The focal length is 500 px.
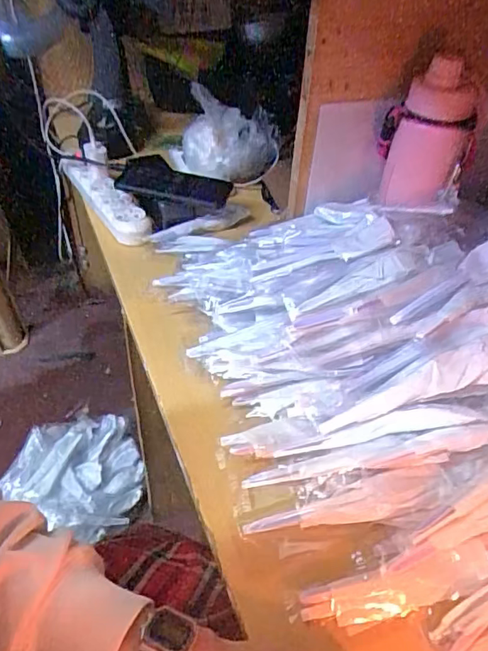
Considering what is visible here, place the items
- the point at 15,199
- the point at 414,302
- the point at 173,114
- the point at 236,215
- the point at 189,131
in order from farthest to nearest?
1. the point at 15,199
2. the point at 173,114
3. the point at 189,131
4. the point at 236,215
5. the point at 414,302

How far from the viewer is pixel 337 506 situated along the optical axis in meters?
0.403

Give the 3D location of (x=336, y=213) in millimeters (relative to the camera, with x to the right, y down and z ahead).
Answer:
(109, -132, 592)

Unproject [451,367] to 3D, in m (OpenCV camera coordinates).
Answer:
(0.177, 0.036, 0.430)

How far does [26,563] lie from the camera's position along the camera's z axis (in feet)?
1.068

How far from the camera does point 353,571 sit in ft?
1.245

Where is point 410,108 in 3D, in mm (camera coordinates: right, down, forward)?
(169, -220, 511)

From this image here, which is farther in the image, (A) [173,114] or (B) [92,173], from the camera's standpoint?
(A) [173,114]

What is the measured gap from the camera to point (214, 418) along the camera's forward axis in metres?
0.487

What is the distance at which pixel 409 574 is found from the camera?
14.69 inches

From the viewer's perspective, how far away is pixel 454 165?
20.80 inches

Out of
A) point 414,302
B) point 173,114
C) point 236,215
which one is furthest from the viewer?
point 173,114

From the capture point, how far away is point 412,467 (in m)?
0.403

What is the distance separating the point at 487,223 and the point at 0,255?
1066mm

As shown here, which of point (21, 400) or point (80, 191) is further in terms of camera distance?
point (21, 400)

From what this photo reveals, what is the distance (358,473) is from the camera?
1.354ft

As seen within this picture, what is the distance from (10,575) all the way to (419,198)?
515 millimetres

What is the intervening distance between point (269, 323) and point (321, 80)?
0.259m

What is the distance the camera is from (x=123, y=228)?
2.298 ft

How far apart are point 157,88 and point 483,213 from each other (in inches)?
27.56

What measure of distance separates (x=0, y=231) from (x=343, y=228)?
3.056ft

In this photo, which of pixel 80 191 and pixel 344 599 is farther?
pixel 80 191

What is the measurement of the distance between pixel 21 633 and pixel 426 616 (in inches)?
10.97
